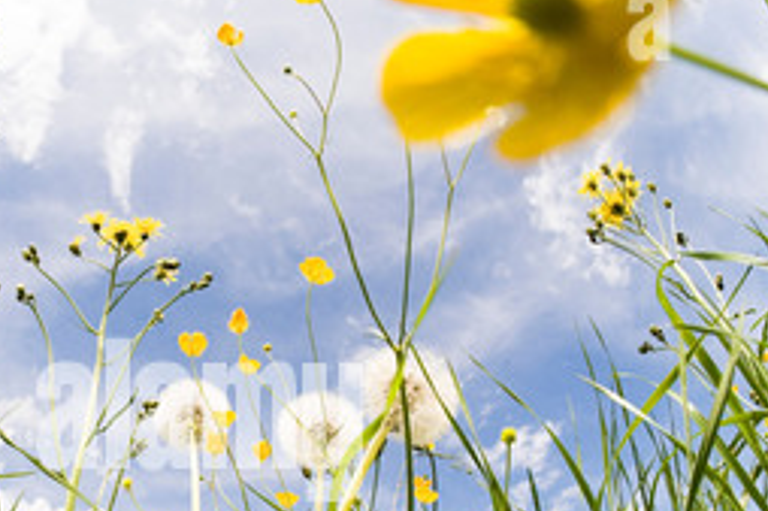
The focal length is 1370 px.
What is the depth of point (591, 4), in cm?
23.5
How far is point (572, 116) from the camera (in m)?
0.23
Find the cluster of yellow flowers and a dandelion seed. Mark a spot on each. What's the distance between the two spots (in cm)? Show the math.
Cluster of yellow flowers: at (122, 231), depth ≈ 63.2 cm
Dandelion seed: at (418, 394), depth ≈ 60.1 cm
Offset across the image ≈ 15.3 cm
Depth offset = 63.2 - 60.1 = 3.1 cm
Straight-line distance = √(offset across the image² + depth offset²) = √(15.3² + 3.1²) = 15.6 cm
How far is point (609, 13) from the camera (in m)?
0.23
